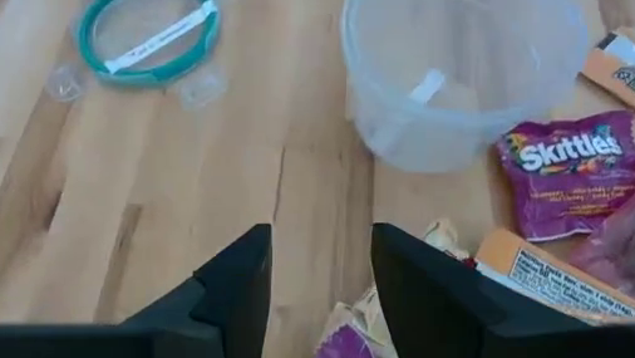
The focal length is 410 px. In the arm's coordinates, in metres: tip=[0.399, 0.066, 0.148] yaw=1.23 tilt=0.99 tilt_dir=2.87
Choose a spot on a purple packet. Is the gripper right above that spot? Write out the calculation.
Purple packet: pixel (569, 158)
Where the gripper would land: (338, 350)
Offset right in the image ≈ 0.146 m
Offset up in the image ≈ 0.098 m
Image right, in the arm's axes = (cos(yaw), sin(yaw)) = (cos(1.23), sin(1.23)) = (0.334, 0.942)
Image up, in the arm's axes = (-sin(yaw), cos(yaw)) = (-0.942, 0.334)
Move = offset right × image right + offset up × image up = 0.146 × (0.334, 0.942) + 0.098 × (-0.942, 0.334) = (-0.044, 0.170) m
New position = tip + move = (0.399, 0.066) + (-0.044, 0.170) = (0.355, 0.236) m
Distance to move = √((-0.044)² + 0.170²) = 0.176 m
Lined up (within 0.02 m)? 0.176 ≥ 0.02, so no
